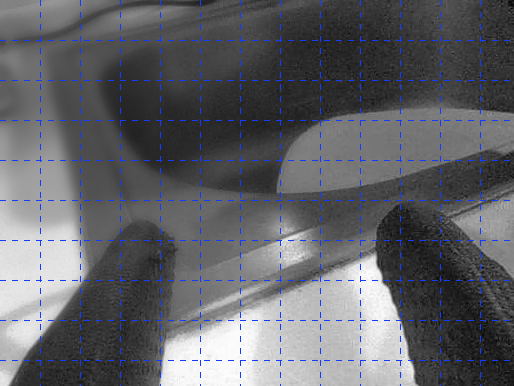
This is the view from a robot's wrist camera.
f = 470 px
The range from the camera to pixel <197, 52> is four hundred ninety-nine millimetres.
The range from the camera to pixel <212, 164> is five hundred forty-seven millimetres.
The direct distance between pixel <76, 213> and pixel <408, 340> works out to one hundred seventy-two millimetres.
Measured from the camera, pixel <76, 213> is two hundred sixteen millimetres away.
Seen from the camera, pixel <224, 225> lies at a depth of one hundred ninety-eight millimetres.
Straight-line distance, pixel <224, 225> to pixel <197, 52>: three hundred forty-seven millimetres.
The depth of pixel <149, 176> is two hundred thirty-nine millimetres.
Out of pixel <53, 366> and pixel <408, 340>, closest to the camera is pixel <53, 366>.
